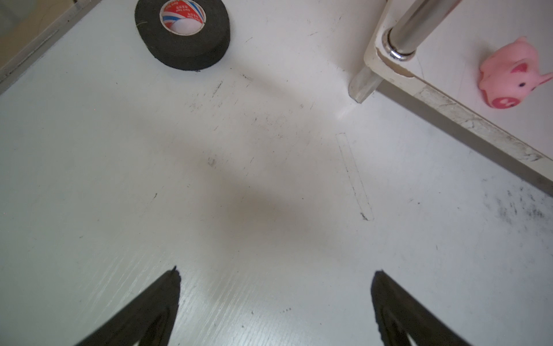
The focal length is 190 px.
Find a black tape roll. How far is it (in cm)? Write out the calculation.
Position in the image: (187, 51)
Edges: (140, 35), (229, 35)
Span in the image = 229 − 140 = 89 px
Actual span ≈ 8.3 cm
Distance from the camera = focal length × actual span ÷ span in the image = 190 × 8.3 ÷ 89 = 17.7 cm
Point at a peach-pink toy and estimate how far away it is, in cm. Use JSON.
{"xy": [500, 83], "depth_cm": 15.0}
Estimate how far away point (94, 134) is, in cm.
17.2
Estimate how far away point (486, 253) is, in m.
0.206
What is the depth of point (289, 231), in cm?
17.9
